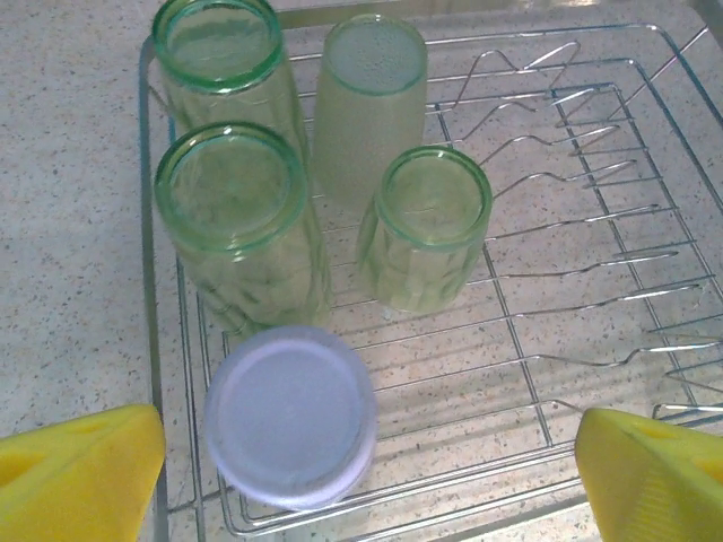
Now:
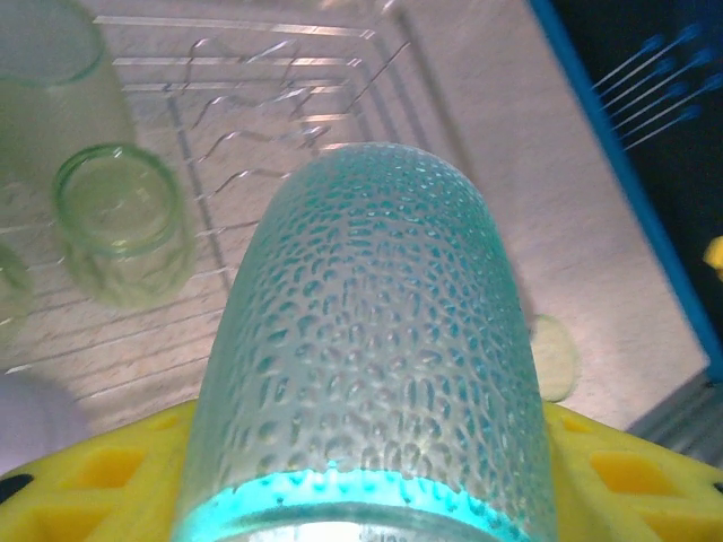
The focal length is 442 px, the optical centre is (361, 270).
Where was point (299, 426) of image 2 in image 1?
moved
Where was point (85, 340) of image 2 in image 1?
[365, 339]
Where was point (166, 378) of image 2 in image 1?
[435, 386]
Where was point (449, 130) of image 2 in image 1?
out of view
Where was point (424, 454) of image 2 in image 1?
moved
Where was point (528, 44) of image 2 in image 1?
out of view
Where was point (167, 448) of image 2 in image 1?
moved
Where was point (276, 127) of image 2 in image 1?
[540, 136]
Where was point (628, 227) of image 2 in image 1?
out of view
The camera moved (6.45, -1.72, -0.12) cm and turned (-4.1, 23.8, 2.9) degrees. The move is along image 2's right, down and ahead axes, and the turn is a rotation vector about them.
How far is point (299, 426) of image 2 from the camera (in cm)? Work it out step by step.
Same point in image 1: it moved, so can't triangulate
Estimated depth ≈ 5.4 cm
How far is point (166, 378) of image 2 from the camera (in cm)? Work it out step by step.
Same point in image 1: (435, 386)
Lens distortion: small
Corrected for the turn = (435, 386) rotated by (4.1, -23.8, -2.9) degrees = (254, 355)
Parallax in x = 254 - 166 = 88 px
Pixels from centre = 254 - 361 = -107 px
Depth = (focal length * move right - pixels from centre * move ahead) / parallax = (442 * 6.45 - (-107) * (-0.12)) / 88 = (2850.9 - 12.84) / 88 = 2838.06 / 88 = 32.3 cm
